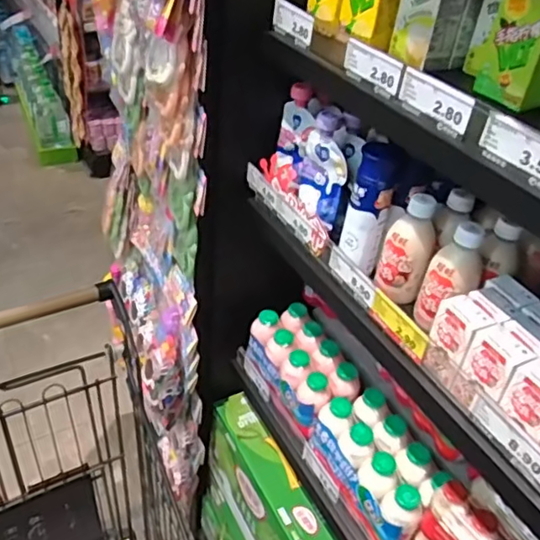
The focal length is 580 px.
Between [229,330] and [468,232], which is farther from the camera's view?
[229,330]

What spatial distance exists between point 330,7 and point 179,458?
0.933 m

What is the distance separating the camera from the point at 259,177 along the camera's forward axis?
0.868 metres

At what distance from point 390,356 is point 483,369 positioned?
0.117m

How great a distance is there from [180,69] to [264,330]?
1.536 ft

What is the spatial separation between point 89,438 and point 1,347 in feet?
4.296

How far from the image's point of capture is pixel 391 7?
0.692 meters

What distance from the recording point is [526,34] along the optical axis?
0.568m

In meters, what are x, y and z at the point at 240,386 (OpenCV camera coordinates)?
(-0.057, 0.225, 1.118)

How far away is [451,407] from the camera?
23.63 inches

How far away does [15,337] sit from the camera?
2088 mm

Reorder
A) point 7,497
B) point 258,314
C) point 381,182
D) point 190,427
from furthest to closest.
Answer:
point 190,427 > point 258,314 > point 7,497 > point 381,182

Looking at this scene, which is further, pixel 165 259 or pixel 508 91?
pixel 165 259

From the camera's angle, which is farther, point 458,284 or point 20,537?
point 20,537

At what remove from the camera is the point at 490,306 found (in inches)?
23.74

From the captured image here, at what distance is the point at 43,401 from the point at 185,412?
1.187 ft

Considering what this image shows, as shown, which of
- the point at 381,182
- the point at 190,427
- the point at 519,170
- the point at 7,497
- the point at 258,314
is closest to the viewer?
the point at 519,170

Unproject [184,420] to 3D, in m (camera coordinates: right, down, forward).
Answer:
(-0.172, 0.301, 1.162)

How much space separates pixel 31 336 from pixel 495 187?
1.920m

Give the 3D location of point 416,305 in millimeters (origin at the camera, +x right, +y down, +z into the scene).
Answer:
(176, 42, 696)

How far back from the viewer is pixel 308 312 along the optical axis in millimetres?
1065

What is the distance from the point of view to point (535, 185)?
0.464m

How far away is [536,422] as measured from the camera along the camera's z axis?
0.528 metres
